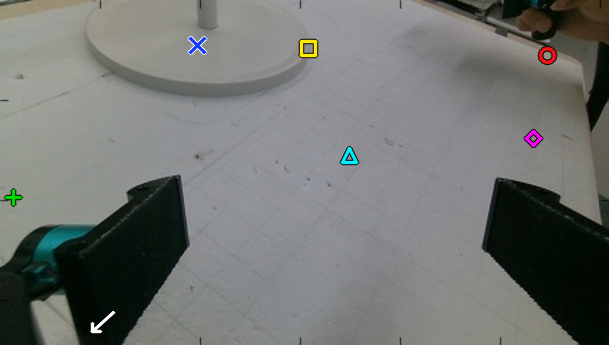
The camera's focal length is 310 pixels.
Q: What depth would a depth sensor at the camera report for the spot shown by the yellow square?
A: About 0.324 m
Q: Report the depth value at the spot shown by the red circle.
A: About 0.474 m
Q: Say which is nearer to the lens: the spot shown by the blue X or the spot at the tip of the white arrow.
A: The spot at the tip of the white arrow
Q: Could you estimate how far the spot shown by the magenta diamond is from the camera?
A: About 0.302 m
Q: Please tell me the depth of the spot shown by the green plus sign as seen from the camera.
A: About 0.166 m
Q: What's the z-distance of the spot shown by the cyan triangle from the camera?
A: About 0.237 m
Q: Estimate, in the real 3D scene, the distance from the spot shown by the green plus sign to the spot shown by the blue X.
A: About 0.188 m
